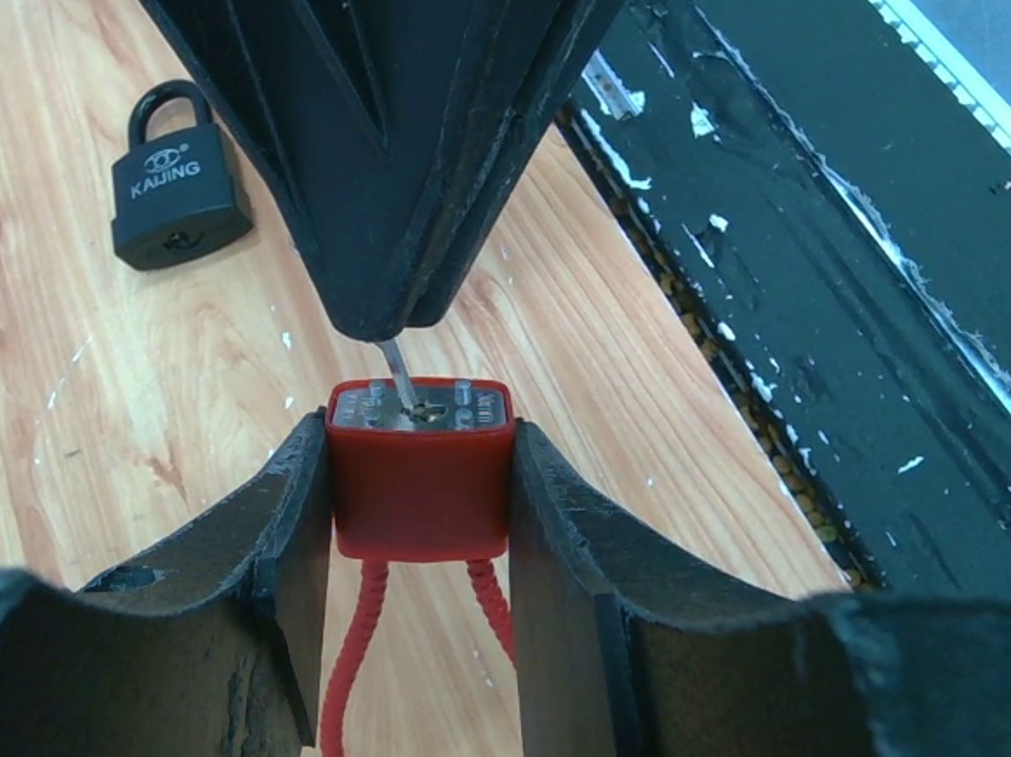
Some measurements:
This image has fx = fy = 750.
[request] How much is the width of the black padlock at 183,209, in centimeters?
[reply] 5.1 cm.
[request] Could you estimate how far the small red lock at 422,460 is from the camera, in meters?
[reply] 0.130 m.
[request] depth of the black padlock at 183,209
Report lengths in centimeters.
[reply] 30.3 cm.
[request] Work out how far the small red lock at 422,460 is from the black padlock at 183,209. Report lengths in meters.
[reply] 0.214 m.
